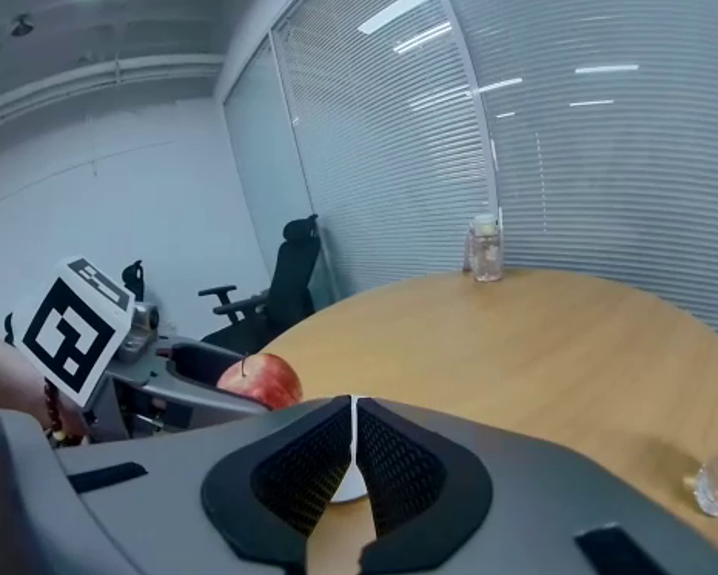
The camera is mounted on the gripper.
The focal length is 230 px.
the apple @ (262, 381) depth (from camera)	17.3 cm
the point at (197, 324) depth (from camera)	195.0 cm
camera range to the point at (523, 347)	33.3 cm
the point at (296, 295) camera depth	123.3 cm
far object the point at (370, 475) vs the point at (153, 369)	The point at (153, 369)
depth reading for the point at (362, 232)	119.9 cm
the point at (572, 275) range from camera	50.2 cm
